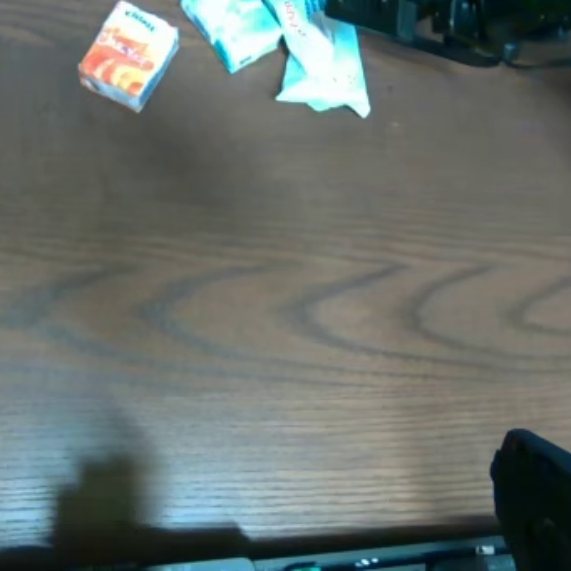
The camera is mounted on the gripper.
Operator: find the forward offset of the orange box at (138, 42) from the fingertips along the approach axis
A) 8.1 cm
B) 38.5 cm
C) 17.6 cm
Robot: B
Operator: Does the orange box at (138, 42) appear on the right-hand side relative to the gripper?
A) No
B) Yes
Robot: A
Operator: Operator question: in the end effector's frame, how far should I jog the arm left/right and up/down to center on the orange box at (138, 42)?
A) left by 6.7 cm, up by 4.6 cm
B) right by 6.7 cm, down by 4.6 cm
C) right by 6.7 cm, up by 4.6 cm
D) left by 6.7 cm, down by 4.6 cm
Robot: A
